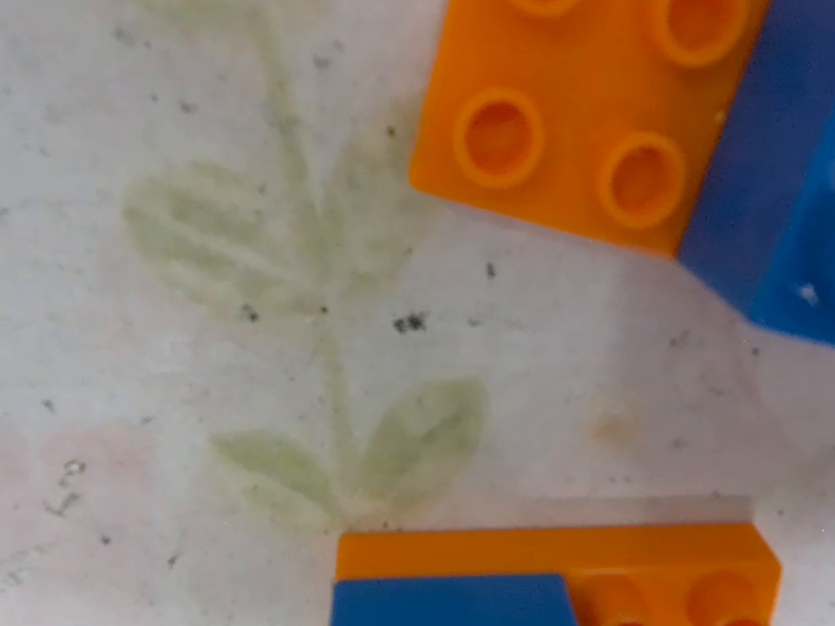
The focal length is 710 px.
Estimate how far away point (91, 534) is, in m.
0.10
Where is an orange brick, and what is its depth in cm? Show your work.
Pixel: (604, 16)
Edge pixels: (447, 15), (724, 116)
Size in pixels = √((724 - 447)² + (116 - 15)²) = 295 px
True size ≈ 3.1 cm
Distance = focal length × true size / size in pixels = 710 × 3.1 / 295 = 7.5 cm
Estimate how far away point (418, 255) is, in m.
0.09
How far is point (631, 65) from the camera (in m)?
0.07
